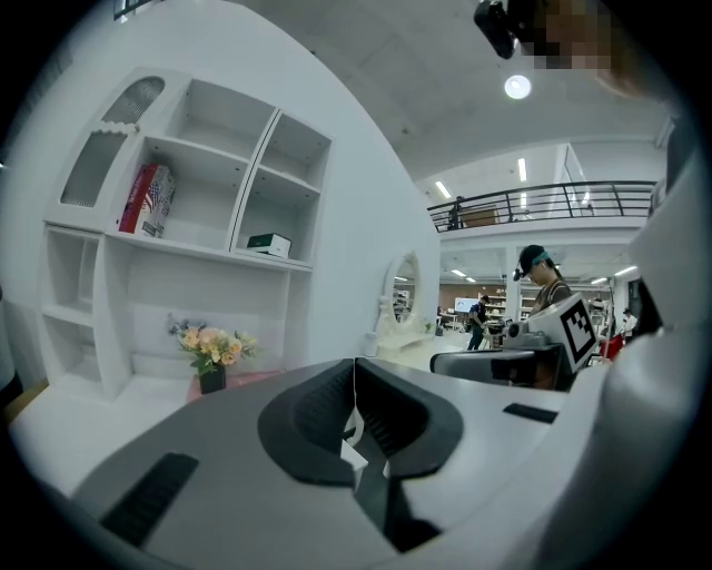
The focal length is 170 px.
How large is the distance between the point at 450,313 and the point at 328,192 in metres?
6.365

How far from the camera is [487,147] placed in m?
2.870

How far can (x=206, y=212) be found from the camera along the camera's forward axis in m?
0.536

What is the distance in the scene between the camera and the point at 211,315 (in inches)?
22.58

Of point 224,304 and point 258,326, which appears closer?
point 224,304

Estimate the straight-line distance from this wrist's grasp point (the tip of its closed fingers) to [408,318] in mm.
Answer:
1549

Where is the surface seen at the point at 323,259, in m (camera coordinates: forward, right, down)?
(0.904, -0.168, -0.114)

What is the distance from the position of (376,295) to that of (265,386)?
117.6 cm

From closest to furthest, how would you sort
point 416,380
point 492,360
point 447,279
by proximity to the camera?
point 416,380, point 492,360, point 447,279

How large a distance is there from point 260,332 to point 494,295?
22.664 feet

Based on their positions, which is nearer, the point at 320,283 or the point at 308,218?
the point at 308,218

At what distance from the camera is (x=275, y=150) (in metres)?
0.695

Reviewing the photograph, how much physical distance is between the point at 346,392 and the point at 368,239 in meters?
1.124

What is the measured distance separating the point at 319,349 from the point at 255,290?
1.542 ft

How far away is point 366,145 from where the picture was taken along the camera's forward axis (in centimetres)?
115.1

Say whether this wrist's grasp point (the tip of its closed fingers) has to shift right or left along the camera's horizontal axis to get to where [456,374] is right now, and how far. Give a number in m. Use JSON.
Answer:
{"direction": "right", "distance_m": 0.089}

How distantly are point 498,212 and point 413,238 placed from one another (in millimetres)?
3829

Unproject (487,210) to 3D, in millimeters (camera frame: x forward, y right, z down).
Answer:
(3310, 3295, -1720)

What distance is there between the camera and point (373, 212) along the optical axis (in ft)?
3.896

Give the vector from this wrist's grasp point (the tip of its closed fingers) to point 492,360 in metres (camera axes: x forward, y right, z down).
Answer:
(0.006, 0.115, 0.018)

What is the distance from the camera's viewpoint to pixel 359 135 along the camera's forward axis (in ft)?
3.606

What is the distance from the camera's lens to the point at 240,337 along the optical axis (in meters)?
0.443

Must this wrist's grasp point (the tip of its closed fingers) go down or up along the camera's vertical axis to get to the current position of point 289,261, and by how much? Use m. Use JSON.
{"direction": "up", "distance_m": 0.122}

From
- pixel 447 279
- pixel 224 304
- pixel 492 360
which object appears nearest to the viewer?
pixel 492 360

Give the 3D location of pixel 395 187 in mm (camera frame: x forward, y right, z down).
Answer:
(1414, 385, -863)

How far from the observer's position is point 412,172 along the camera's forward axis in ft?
14.111

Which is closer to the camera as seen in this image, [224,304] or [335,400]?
[335,400]
